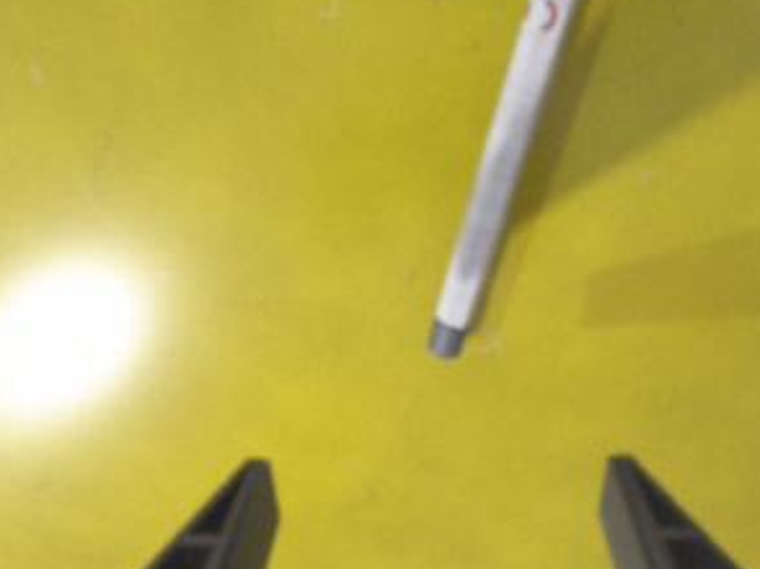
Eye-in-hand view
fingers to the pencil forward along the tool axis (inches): 1.6
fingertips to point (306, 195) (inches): left: 1.1; up: 1.5; forward: 1.9
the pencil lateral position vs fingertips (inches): right: 0.6
